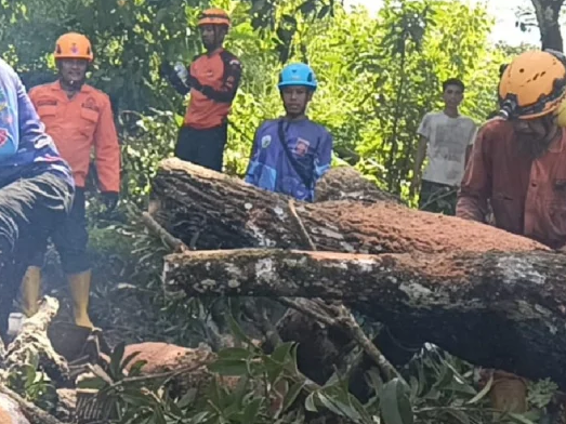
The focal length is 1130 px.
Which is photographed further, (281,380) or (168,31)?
(168,31)

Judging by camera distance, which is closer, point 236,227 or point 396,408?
point 396,408

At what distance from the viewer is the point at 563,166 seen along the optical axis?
4.55 metres

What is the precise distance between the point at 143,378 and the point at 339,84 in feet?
28.3

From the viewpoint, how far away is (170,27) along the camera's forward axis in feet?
29.0

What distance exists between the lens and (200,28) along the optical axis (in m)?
7.54

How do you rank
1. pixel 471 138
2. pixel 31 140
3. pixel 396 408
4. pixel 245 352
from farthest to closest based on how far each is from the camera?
pixel 471 138 → pixel 31 140 → pixel 245 352 → pixel 396 408

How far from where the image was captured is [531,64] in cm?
439

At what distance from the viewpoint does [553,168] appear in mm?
4559

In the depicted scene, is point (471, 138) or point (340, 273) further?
point (471, 138)

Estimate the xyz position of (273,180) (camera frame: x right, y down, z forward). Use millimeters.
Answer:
(-57, -186, 6574)

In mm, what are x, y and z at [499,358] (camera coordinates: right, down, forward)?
(660, 448, 3476)

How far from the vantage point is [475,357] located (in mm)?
3505

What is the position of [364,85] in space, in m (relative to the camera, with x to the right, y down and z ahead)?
(0.68, -1.06, 9.54)

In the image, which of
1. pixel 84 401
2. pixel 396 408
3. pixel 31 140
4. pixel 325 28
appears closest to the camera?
pixel 396 408

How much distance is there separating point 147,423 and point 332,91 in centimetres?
972

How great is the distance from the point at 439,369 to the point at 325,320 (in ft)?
1.36

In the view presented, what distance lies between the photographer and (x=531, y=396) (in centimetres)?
393

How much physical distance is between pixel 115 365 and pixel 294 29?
5.12m

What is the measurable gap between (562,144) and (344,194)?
0.89 m

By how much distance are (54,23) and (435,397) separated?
24.8ft

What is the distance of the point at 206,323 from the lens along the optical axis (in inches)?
202

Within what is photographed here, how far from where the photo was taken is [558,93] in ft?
14.6
